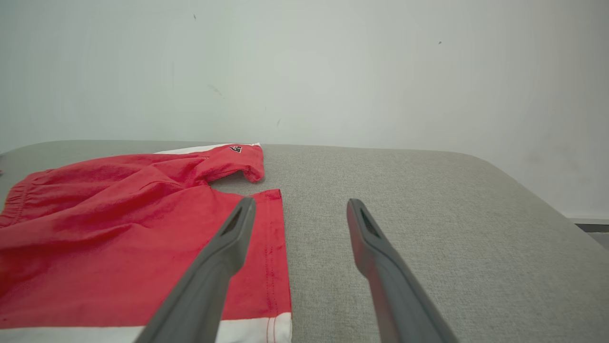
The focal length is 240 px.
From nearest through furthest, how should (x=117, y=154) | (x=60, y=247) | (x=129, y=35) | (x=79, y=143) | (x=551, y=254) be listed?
(x=60, y=247) < (x=551, y=254) < (x=117, y=154) < (x=79, y=143) < (x=129, y=35)

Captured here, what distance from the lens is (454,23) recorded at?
0.49 m

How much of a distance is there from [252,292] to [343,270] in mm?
78

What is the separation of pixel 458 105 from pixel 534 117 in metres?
0.20

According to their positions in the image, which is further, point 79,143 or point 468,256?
point 79,143

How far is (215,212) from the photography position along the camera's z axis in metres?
0.25

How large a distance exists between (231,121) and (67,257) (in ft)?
1.60

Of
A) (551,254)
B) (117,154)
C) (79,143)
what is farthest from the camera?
(79,143)

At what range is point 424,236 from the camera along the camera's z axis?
24.2 centimetres

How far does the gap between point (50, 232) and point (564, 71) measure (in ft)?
3.07

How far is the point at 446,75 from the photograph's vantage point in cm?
54.5

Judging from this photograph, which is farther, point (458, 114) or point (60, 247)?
point (458, 114)

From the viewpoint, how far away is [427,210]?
278 mm

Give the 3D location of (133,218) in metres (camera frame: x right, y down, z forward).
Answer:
(-0.169, 0.048, 0.232)

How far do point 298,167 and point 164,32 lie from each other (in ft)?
1.59

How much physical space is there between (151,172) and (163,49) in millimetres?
451

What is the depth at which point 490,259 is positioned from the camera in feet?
0.72

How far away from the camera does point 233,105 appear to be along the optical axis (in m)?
0.62

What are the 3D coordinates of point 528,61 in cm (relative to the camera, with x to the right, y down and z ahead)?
(51.7, -25.1, 51.6)

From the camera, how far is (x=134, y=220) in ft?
0.76

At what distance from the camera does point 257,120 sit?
63.0 centimetres

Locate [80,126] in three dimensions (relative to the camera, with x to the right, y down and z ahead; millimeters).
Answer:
(-667, -131, 683)

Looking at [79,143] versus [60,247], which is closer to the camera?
[60,247]
